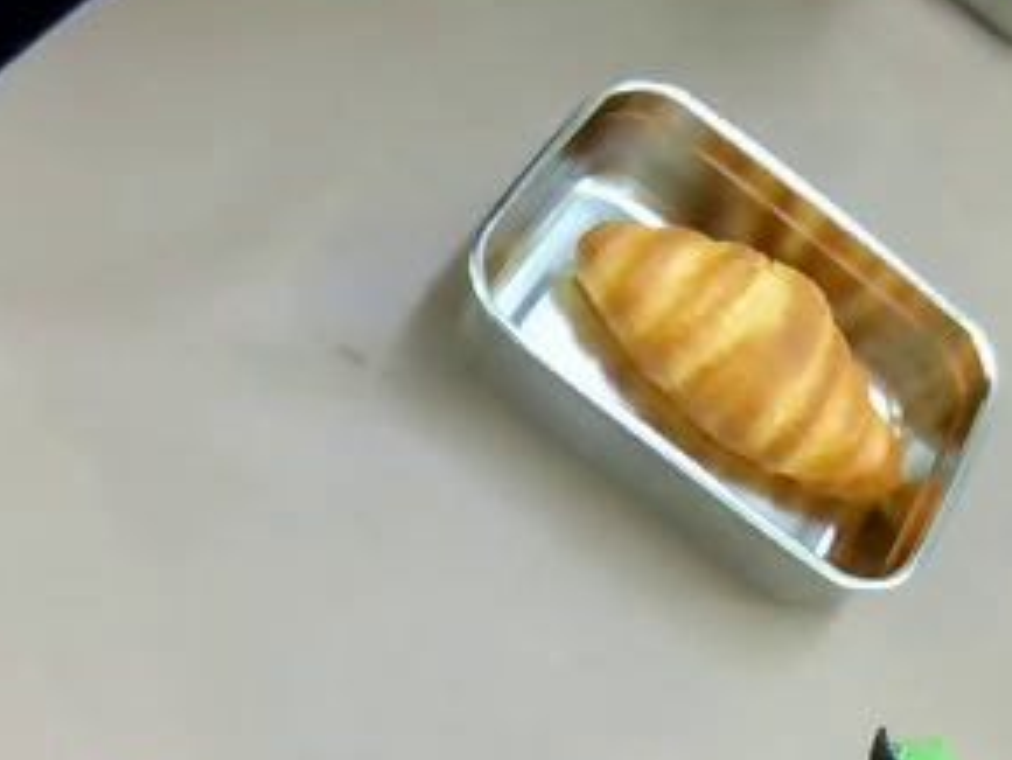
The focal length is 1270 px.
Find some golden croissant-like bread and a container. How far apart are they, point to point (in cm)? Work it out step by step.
Golden croissant-like bread: at (723, 330), depth ≈ 43.9 cm
Container: at (646, 155), depth ≈ 46.6 cm
Difference in the image plane ≈ 7.1 cm
Depth difference = 46.6 − 43.9 = 2.7 cm
Straight-line distance = √(difference in the image plane² + depth difference²) = √(7.1² + 2.7²) = 7.6 cm
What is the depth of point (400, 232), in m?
0.461
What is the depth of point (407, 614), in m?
0.410
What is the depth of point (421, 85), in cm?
48.8
